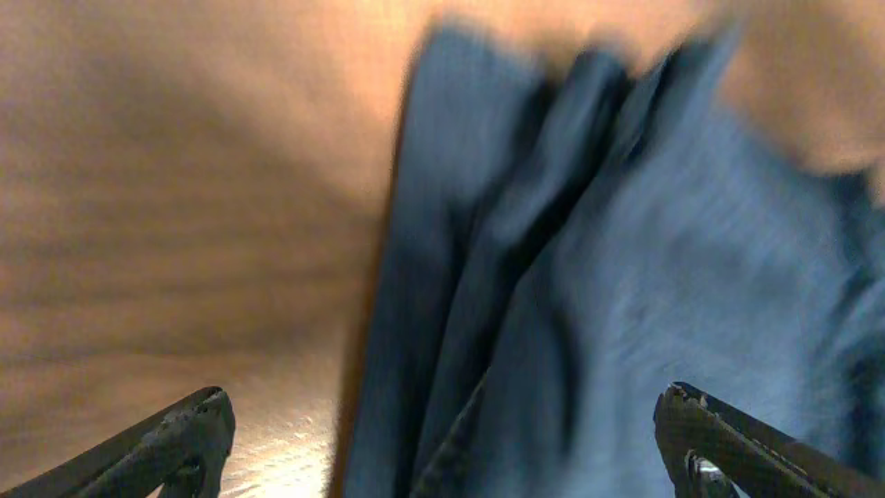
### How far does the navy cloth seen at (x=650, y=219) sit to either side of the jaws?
My estimate is 91 mm right.

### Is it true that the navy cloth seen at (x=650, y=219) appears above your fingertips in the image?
Yes.

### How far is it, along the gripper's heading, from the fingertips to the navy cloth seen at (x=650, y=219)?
About 113 mm.

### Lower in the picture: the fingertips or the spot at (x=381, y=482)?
In the picture, the spot at (x=381, y=482) appears lower than the fingertips.

